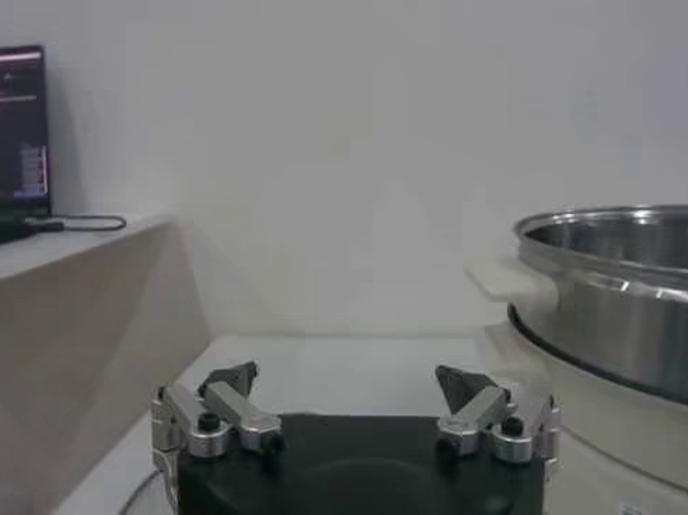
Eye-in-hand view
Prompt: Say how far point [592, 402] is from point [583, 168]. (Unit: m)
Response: Looks like 0.459 m.

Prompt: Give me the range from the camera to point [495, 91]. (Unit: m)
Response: It's about 0.649 m away.

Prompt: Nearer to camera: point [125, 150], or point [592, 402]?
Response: Point [592, 402] is closer to the camera.

